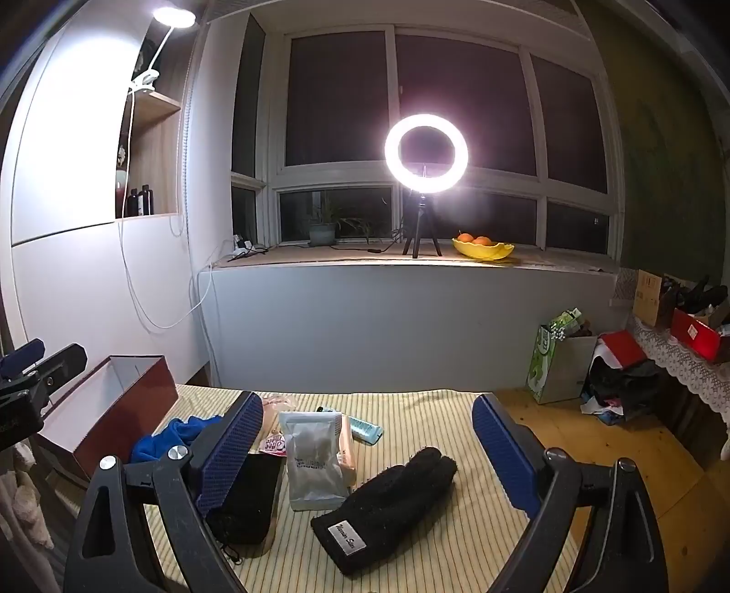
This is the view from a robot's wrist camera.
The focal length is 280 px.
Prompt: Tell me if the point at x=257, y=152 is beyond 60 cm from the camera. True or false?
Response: true

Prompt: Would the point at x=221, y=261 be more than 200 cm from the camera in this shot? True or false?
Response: false

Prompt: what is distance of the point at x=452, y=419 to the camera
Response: Its depth is about 43.7 cm.

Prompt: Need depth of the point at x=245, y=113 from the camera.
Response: 114.3 cm from the camera.

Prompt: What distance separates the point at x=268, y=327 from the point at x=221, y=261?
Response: Just about 33.0 cm.

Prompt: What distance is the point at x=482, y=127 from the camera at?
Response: The point at x=482, y=127 sits about 126.3 cm away.

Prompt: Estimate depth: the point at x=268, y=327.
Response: The depth is 84.6 cm.

